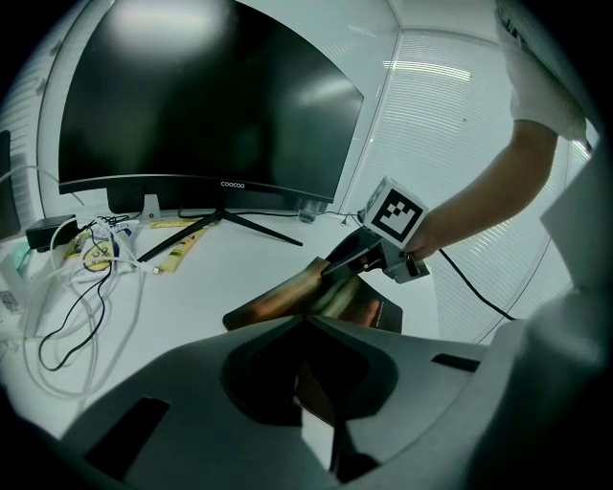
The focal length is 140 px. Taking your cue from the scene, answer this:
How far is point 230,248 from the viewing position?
254 mm

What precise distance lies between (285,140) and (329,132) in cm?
13.1

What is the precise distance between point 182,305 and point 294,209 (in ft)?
1.655

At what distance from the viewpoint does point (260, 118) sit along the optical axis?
20.0 cm

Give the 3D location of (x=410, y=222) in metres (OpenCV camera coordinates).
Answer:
(0.129, -0.028, 0.155)

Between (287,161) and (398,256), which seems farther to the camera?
(287,161)

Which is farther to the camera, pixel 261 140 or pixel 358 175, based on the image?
pixel 358 175

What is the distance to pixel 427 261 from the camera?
2.026 feet

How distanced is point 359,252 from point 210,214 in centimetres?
31.1

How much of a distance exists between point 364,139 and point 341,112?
0.575 metres

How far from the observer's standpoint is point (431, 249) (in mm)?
185

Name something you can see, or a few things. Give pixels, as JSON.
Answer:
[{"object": "monitor", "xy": [192, 105]}]

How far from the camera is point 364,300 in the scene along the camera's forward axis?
0.227 m

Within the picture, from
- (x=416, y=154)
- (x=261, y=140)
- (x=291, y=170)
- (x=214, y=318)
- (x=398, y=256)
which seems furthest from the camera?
(x=416, y=154)

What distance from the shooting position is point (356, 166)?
0.799 m

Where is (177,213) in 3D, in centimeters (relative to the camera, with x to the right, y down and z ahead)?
(-30.6, -7.4, 27.5)

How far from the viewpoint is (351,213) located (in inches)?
35.98

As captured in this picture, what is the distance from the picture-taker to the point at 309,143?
0.290 metres
